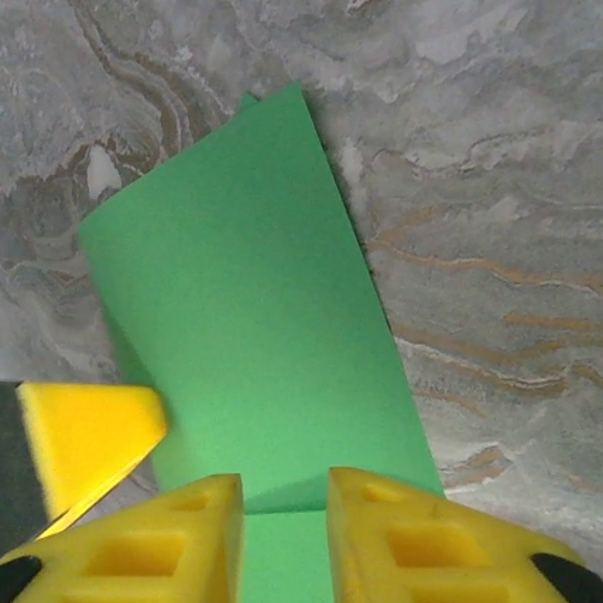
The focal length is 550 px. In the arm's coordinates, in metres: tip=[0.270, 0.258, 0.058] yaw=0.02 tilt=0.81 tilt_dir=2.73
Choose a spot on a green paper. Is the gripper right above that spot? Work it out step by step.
Green paper: at (232, 280)
Where the gripper would land: (414, 426)
Error right in the picture ≈ -0.054 m
Error up in the picture ≈ 0.029 m
Picture right, in the arm's axes = (cos(yaw), sin(yaw)) = (cos(0.02), sin(0.02)) = (1.000, 0.020)
Picture up, in the arm's axes = (-sin(yaw), cos(yaw)) = (-0.020, 1.000)
Move = error right · picture right + error up · picture up = -0.054 · (1.000, 0.020) + 0.029 · (-0.020, 1.000) = (-0.055, 0.028) m
Goal = tip + move = (0.270, 0.258) + (-0.055, 0.028) = (0.215, 0.286) m
Length of the move = √((-0.055)² + 0.028²) = 0.062 m
Lined up (within 0.02 m)? 0.062 ≥ 0.02, so no
